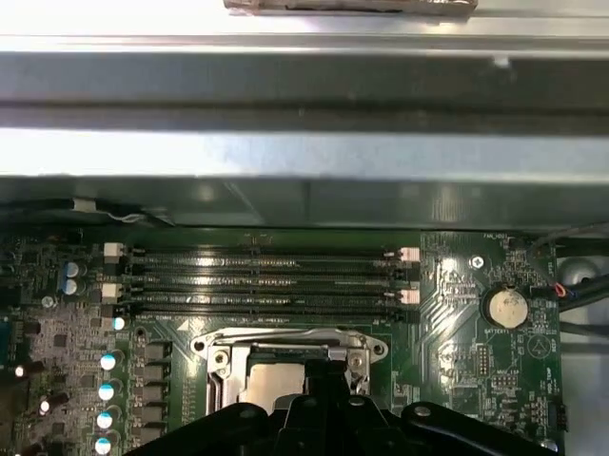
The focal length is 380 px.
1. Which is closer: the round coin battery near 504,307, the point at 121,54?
The point at 121,54
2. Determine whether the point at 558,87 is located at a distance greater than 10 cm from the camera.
No
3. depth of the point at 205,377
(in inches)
~7.7 in
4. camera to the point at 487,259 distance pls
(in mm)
~201 mm
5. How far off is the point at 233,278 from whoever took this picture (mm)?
~200 mm
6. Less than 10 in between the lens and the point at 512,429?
Yes
